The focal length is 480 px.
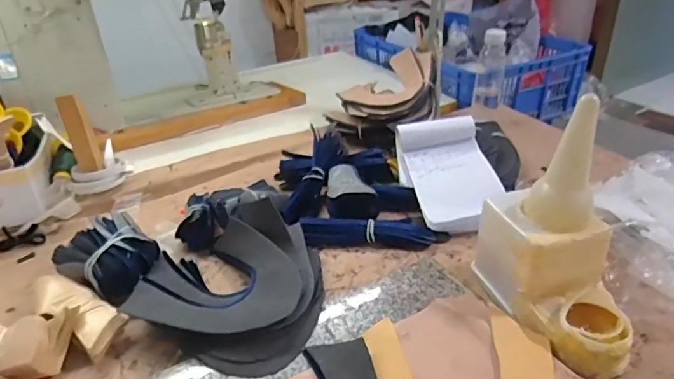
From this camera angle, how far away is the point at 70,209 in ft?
2.55

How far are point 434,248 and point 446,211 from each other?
0.198ft

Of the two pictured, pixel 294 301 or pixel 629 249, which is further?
pixel 629 249

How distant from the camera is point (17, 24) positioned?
0.87 m

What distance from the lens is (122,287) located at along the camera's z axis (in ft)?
2.01

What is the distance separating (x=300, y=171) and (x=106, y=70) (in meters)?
0.48

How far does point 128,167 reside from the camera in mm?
876

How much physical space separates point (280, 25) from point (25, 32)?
1.62 meters

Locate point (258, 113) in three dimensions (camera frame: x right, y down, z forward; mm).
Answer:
(-183, -177, 1124)

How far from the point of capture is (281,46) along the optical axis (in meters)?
2.44

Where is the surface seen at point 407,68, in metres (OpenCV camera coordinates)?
(0.144, -0.249, 0.989)

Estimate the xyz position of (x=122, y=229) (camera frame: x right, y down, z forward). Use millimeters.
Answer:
(-292, 54, 655)

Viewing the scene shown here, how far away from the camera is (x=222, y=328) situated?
528 millimetres

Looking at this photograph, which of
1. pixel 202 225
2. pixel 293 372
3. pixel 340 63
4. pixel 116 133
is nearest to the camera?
pixel 293 372

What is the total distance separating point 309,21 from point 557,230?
2.01m

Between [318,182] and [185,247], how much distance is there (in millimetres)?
239

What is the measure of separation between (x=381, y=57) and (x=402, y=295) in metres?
0.98

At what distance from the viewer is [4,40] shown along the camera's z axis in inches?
34.30

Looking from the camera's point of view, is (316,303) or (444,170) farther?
(444,170)

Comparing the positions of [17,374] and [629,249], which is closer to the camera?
[17,374]

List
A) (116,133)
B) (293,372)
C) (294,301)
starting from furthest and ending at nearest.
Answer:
(116,133), (294,301), (293,372)

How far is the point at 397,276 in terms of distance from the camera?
637mm

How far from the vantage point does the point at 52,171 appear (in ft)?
2.76
